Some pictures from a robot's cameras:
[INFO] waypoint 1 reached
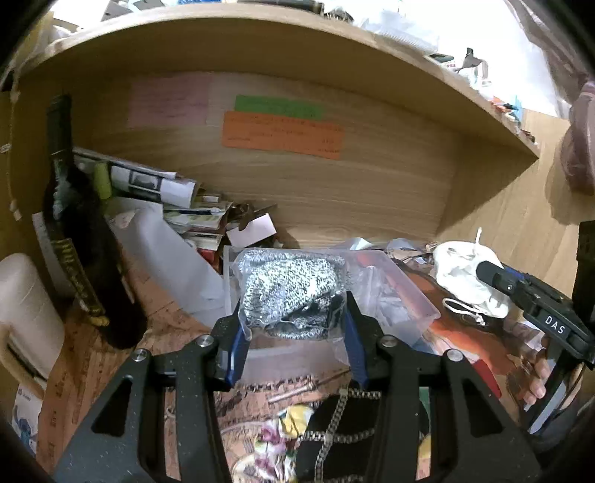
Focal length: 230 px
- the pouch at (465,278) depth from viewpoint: 165 mm.
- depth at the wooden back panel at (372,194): 434 mm.
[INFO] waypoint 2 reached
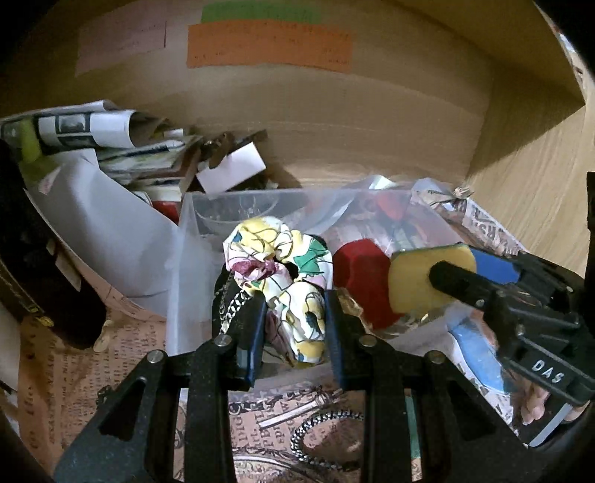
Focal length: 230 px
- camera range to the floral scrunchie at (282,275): 116 mm.
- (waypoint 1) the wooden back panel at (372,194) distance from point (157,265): 394 mm.
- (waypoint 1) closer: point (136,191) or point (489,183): Point (136,191).
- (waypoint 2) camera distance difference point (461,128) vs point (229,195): 116 mm.
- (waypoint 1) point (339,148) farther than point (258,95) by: 71 mm.
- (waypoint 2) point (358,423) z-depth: 124 mm.
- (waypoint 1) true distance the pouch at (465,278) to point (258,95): 368 mm.
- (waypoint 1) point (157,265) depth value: 238 mm.
